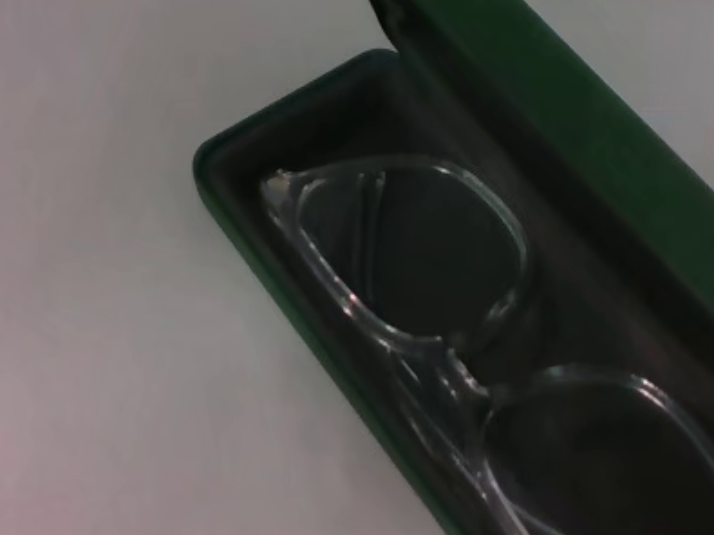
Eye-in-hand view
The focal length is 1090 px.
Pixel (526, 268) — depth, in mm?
267mm.

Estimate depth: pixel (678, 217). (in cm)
20cm.

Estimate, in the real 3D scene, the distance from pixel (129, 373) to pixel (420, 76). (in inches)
4in.

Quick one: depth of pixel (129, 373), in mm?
271mm.

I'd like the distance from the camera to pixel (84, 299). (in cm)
28cm.

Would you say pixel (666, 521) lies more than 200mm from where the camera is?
Yes.

